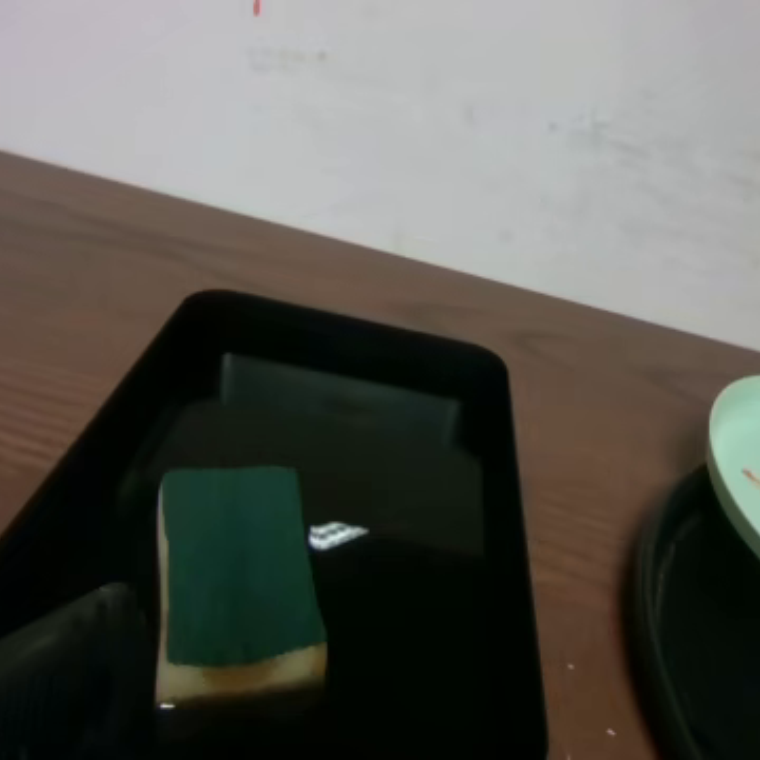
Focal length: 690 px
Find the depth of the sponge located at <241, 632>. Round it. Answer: 25 cm
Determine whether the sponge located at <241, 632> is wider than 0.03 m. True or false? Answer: True
